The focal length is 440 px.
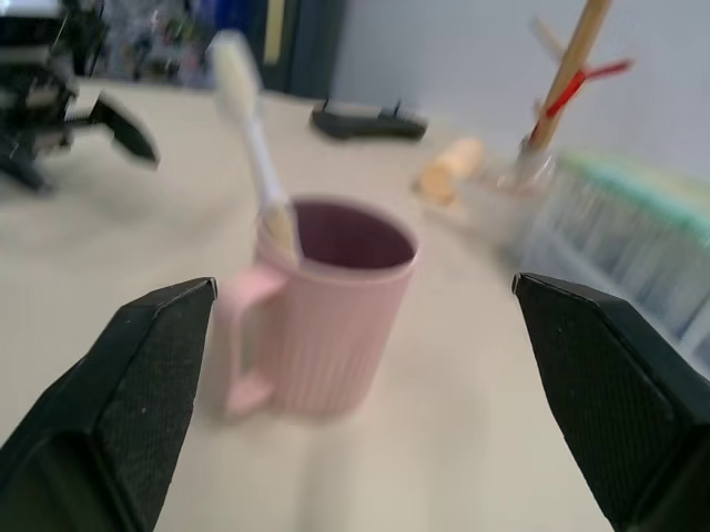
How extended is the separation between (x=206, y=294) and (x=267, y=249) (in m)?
0.096

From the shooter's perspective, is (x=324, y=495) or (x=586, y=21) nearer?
(x=324, y=495)

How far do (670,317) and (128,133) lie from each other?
410mm

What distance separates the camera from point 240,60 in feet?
0.803

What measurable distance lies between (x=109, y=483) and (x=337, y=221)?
0.626ft

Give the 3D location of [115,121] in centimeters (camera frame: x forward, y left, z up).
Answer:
(31.8, 17.2, 10.5)

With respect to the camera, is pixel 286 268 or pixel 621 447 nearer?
pixel 621 447

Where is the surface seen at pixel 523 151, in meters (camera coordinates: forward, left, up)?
(0.585, -0.230, 0.151)

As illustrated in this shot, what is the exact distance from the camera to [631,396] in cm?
6.3

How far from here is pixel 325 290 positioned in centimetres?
18.3

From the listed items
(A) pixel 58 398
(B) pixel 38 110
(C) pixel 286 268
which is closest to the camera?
(A) pixel 58 398

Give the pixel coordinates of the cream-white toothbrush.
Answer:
[253, 140]

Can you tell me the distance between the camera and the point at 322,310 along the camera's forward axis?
187mm

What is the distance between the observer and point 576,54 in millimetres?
538

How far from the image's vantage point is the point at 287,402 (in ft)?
0.741

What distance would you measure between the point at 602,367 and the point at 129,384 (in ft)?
0.235

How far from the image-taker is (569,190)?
393 mm

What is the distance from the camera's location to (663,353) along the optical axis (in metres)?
0.064
